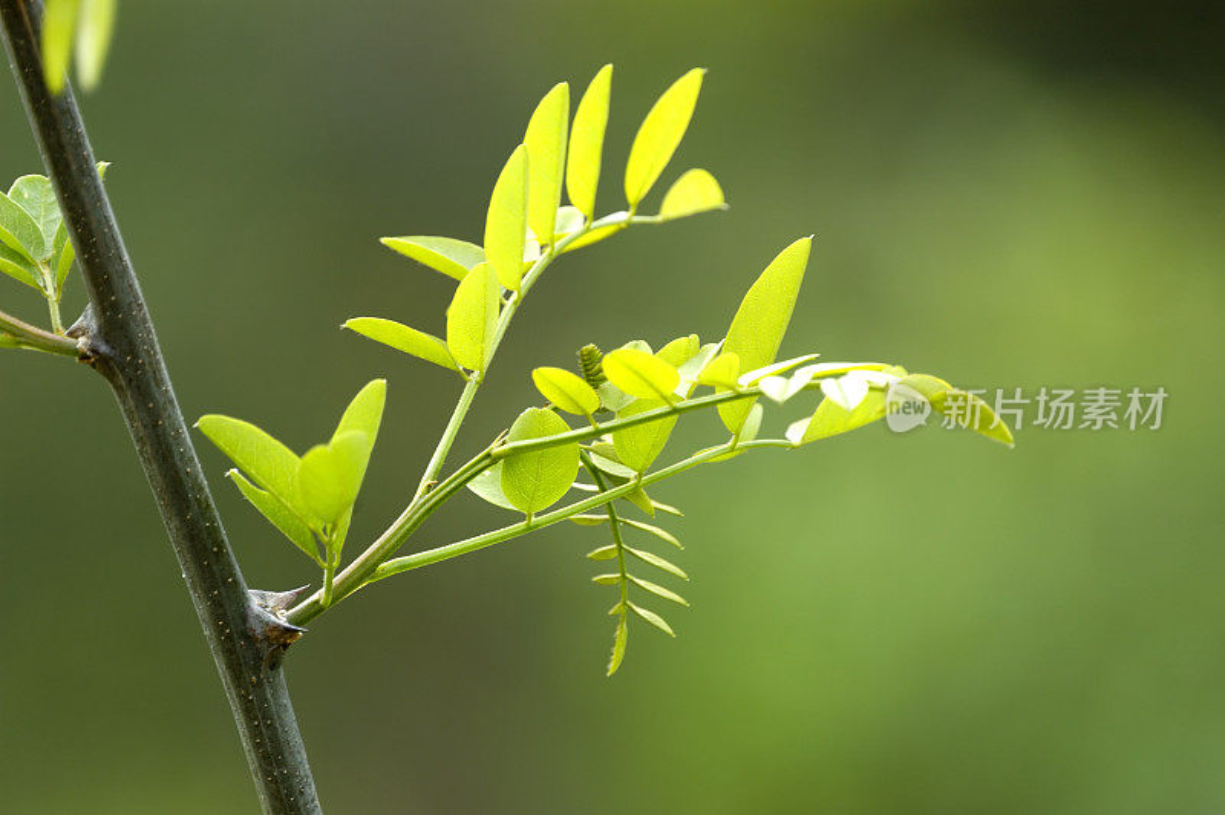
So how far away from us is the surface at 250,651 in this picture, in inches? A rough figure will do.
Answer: 9 in.
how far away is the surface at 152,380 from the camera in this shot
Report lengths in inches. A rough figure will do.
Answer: Roughly 8 in.
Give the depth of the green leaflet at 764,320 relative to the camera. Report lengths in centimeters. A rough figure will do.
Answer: The green leaflet at 764,320 sits about 22 cm away.
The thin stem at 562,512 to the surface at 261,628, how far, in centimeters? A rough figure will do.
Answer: Roughly 4 cm in a straight line.
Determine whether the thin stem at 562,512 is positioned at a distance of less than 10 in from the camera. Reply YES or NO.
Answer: YES.
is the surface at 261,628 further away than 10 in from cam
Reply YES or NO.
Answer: NO.
